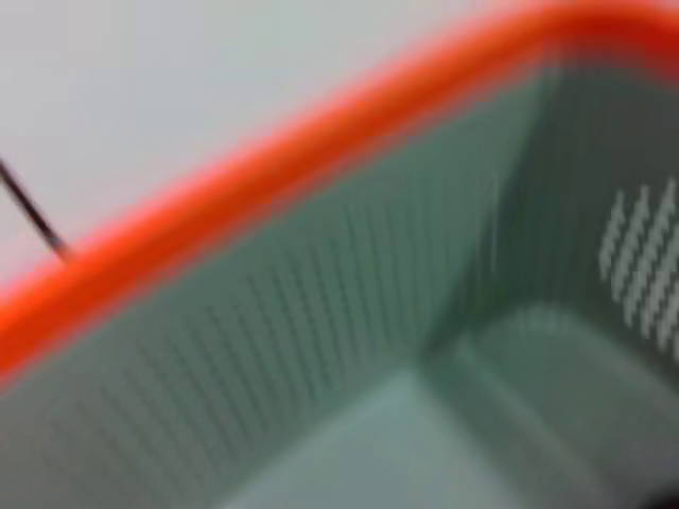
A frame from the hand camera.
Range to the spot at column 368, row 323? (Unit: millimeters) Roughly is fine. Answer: 340 mm
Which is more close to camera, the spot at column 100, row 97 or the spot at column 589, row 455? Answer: the spot at column 100, row 97
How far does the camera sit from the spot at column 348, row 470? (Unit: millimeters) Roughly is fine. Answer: 353 mm
